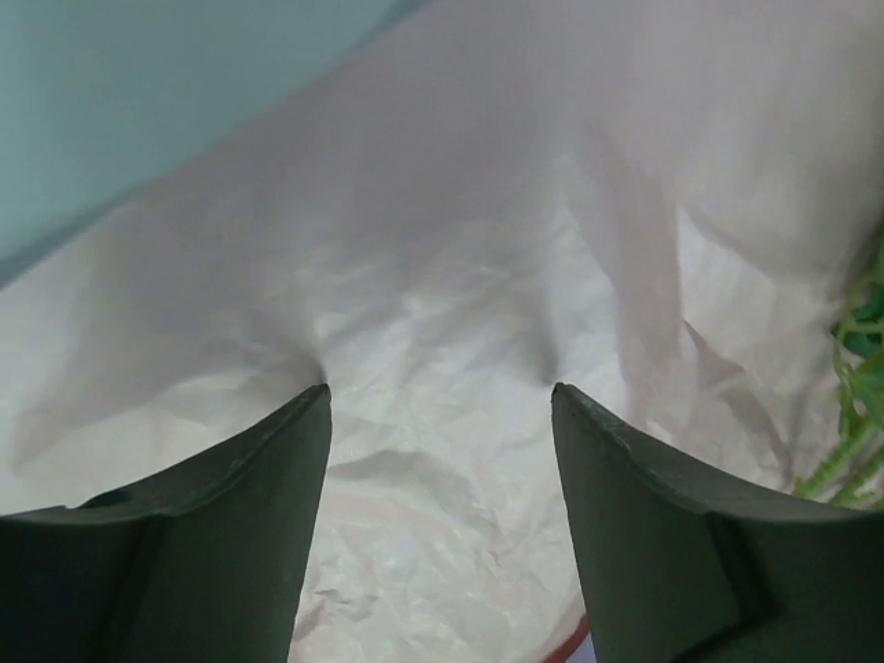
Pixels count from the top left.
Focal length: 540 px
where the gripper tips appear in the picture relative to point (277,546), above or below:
Above
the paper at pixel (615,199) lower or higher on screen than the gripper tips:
Higher
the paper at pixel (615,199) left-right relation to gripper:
Right
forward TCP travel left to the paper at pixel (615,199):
1.3 in
